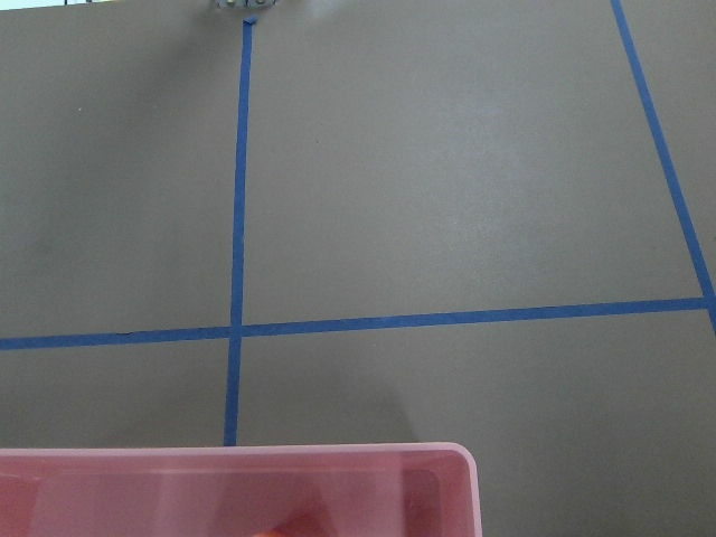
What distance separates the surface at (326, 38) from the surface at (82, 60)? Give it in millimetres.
Around 269 mm
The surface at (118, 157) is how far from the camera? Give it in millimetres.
Around 514 mm
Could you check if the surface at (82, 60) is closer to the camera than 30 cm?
No
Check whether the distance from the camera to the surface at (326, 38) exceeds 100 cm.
No
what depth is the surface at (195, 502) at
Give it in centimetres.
Around 38.9 cm
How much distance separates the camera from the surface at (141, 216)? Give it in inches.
Around 19.2 in
